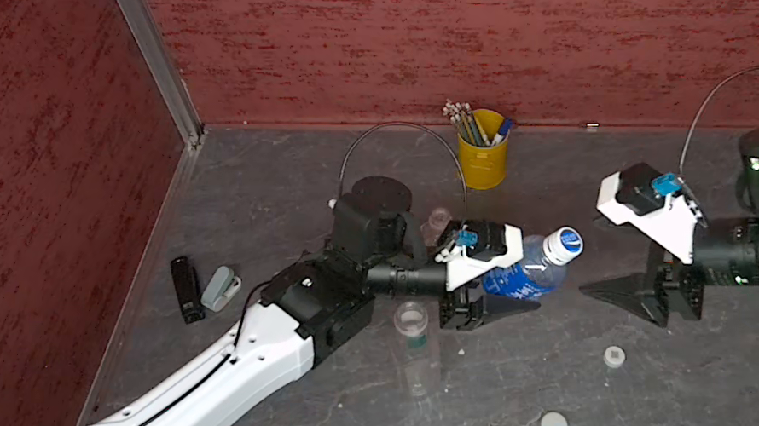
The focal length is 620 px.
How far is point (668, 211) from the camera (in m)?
0.479
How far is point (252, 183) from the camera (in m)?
1.151
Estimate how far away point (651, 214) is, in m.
0.483
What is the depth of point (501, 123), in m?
1.087
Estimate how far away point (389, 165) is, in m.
1.177
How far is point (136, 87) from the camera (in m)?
1.073
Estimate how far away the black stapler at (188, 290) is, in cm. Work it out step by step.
True size ≈ 11.2 cm
Endpoints: (180, 256), (197, 323)
Size in the image = sqrt((197 - 180)^2 + (323 - 256)^2) = 69 px
Distance = focal length * true size / size in the image = 620 * 11.2 / 69 = 100.6 cm
